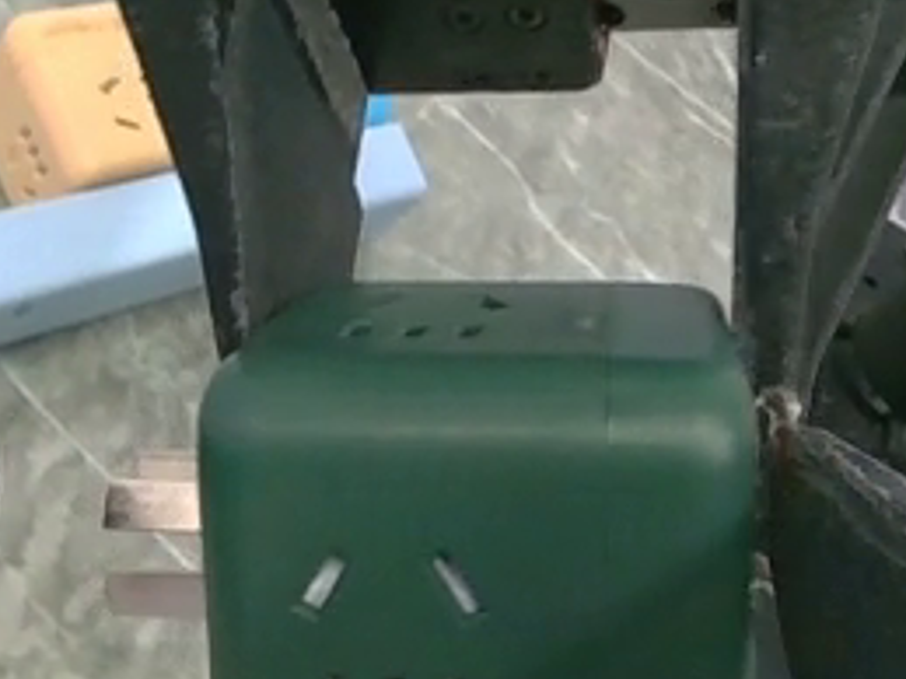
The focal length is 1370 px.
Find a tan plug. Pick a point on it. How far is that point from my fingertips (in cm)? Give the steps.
Where the fingertips would meet: pixel (374, 448), depth ≈ 14.9 cm
Tan plug: pixel (64, 110), depth ≈ 40.4 cm
Ahead = object depth − fingertip depth = 40.4 − 14.9 = 25.5 cm
Right of the fingertips ≈ -10.1 cm
Down from the fingertips ≈ -6.9 cm
Distance = √(ahead² + right² + down²) = √(25.5² + (-10.1)² + (-6.9)²) = 28.3 cm
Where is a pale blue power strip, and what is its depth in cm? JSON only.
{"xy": [40, 267], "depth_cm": 38.4}
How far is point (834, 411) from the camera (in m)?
0.530
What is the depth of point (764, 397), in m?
0.161
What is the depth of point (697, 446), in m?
0.133
